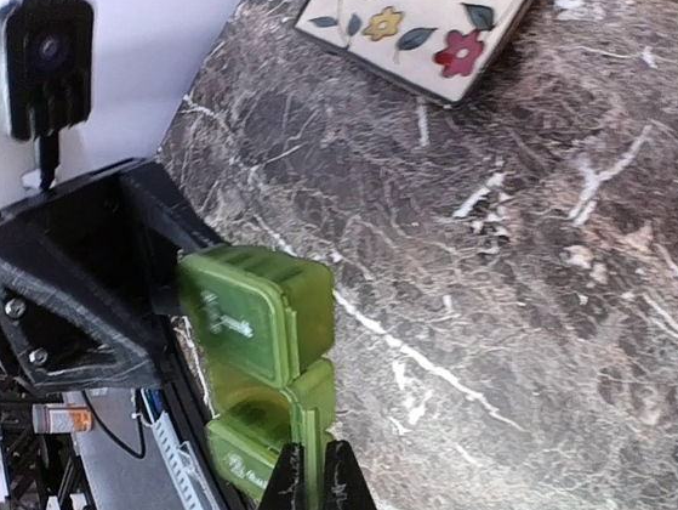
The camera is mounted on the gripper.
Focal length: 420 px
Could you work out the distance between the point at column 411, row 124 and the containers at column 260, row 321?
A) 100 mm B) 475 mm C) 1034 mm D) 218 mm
D
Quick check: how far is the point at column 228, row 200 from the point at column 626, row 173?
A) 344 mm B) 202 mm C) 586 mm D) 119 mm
A
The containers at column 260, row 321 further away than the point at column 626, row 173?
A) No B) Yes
A
